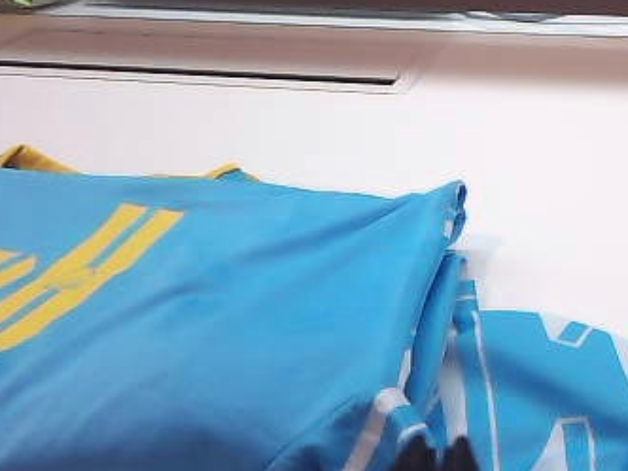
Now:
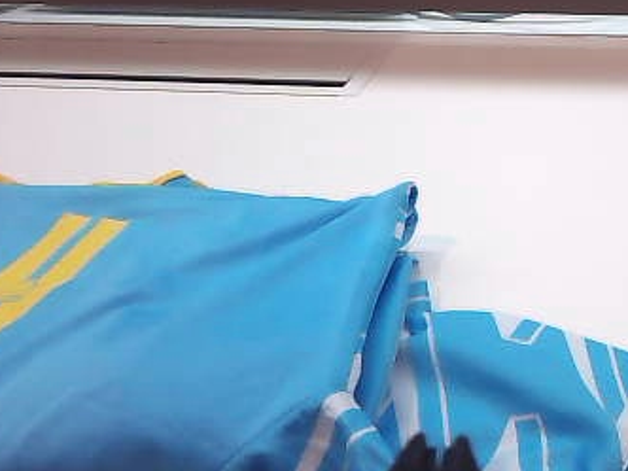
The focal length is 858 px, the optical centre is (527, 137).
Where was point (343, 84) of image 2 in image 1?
[392, 82]
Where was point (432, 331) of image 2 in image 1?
[479, 330]
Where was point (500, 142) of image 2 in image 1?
[547, 143]
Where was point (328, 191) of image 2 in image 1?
[377, 189]
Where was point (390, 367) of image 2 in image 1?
[439, 365]
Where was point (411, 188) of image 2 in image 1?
[460, 186]
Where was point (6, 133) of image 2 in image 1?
[67, 124]
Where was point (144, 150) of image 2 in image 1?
[199, 143]
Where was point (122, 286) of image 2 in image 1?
[178, 276]
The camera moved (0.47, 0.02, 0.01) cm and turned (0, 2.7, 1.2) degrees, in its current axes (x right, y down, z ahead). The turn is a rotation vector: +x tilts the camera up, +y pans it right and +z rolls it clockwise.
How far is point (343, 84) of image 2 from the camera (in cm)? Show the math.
Same point in image 1: (392, 82)
Lens distortion: small
Corrected for the turn = (392, 82) rotated by (0, -2.7, -1.2) degrees = (349, 85)
Disparity in x = 349 - 343 = 6 px, too small to triangulate
Depth by eye: about 65.6 cm
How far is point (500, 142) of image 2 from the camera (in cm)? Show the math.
Same point in image 1: (547, 143)
Lens distortion: small
Corrected for the turn = (547, 143) rotated by (0, -2.7, -1.2) degrees = (507, 143)
Disparity in x = 507 - 500 = 7 px, too small to triangulate
Depth by eye: about 55.7 cm
